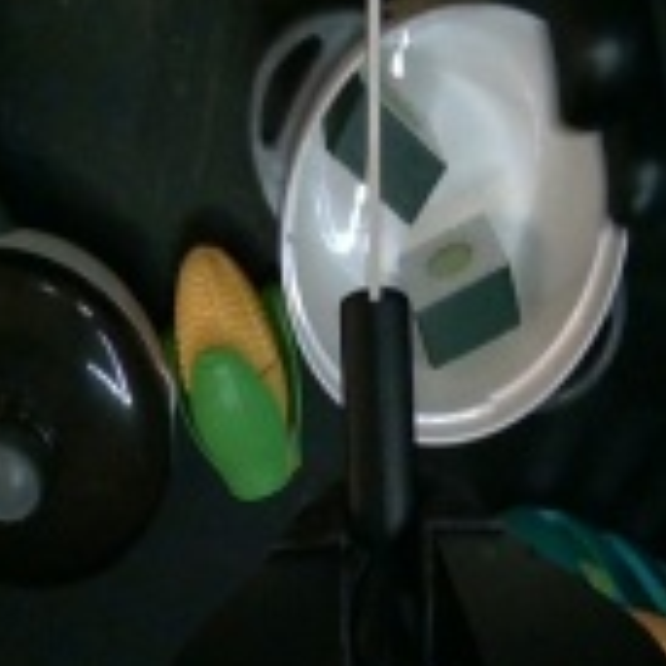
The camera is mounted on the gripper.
deeper of the surface at (240,114) and the surface at (313,590) - the surface at (240,114)
extra camera distance the surface at (333,211) compared to the surface at (473,551) - 17.7 cm
viewer distance to the surface at (269,274) - 30.6 cm
the surface at (614,634) camera distance - 8.2 cm
spatial distance the surface at (333,211) to the surface at (269,274) - 3.9 cm
the surface at (119,138) z-depth - 28.2 cm
